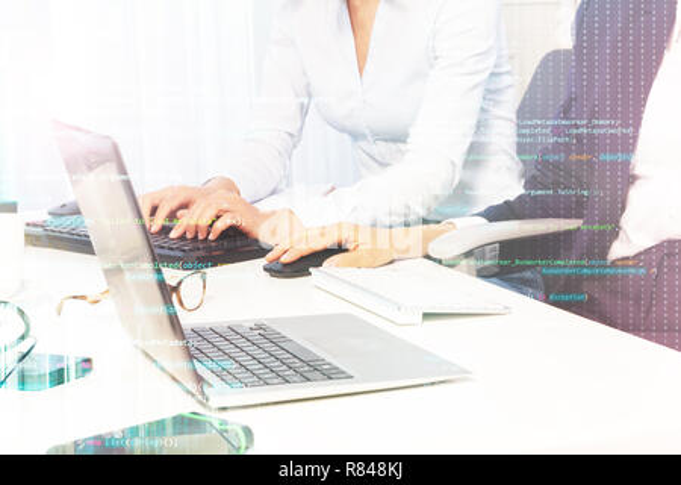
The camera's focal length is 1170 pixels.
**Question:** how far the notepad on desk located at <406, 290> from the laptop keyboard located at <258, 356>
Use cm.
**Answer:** They're about 29.7 cm apart.

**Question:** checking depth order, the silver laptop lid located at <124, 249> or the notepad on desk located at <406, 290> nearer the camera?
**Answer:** The silver laptop lid is nearer.

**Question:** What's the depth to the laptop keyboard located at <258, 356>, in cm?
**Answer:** Around 106.0 cm.

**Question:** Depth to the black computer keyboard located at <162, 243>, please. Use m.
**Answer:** Approximately 1.609 m.

